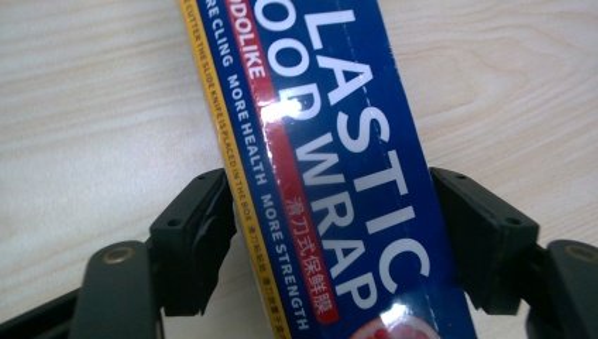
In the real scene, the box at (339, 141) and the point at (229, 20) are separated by 35 millimeters, point to point.
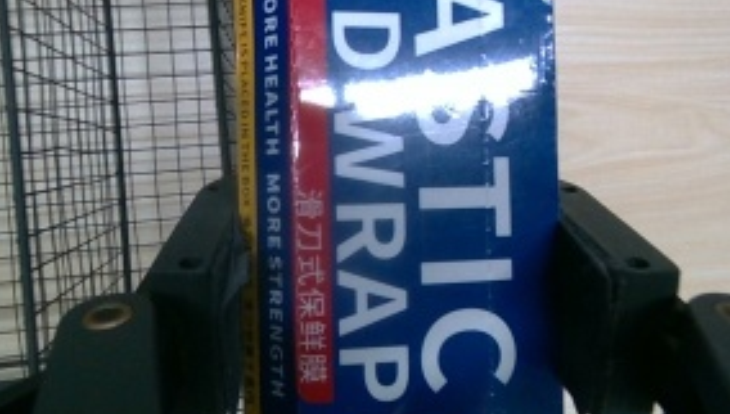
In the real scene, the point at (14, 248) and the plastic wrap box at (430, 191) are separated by 326 millimeters, point to point.
